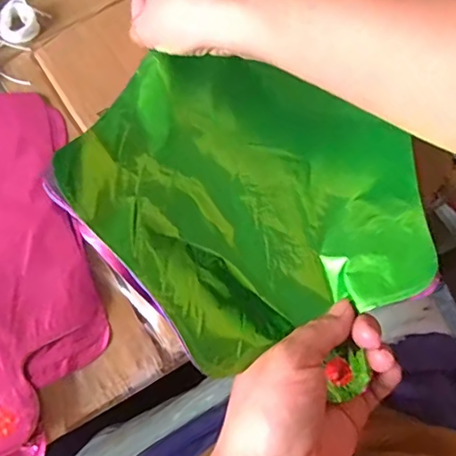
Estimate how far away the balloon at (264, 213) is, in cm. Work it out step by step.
Edge pixels: (147, 53), (374, 310)
Actual size ≈ 21.7 cm
Size in the image = sqrt((374 - 147)^2 + (310 - 53)^2) = 343 px
Focal length ≈ 510 px
Depth = focal length * actual size / size in the image = 510 * 21.7 / 343 = 32.3 cm
